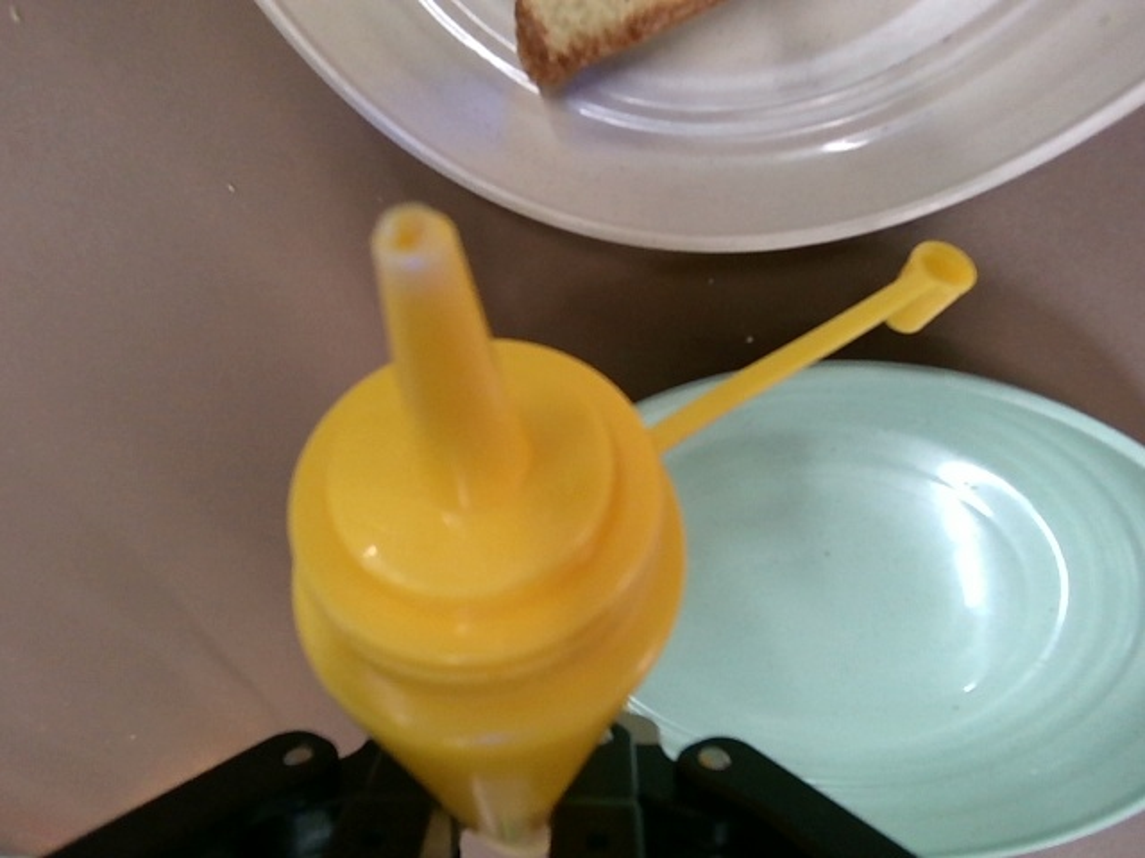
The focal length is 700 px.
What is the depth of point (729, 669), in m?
0.234
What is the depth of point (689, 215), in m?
0.139
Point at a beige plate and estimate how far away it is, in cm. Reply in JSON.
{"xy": [750, 161], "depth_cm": 13.8}
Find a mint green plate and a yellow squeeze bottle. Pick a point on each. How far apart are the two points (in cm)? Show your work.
Mint green plate: pixel (893, 592), depth ≈ 20.1 cm
Yellow squeeze bottle: pixel (485, 556), depth ≈ 7.1 cm
Difference across the image ≈ 10.7 cm
Depth difference = 20.1 − 7.1 = 13.0 cm
Straight-line distance = √(difference across the image² + depth difference²) = √(10.7² + 13.0²) = 16.8 cm
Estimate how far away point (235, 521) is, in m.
0.255
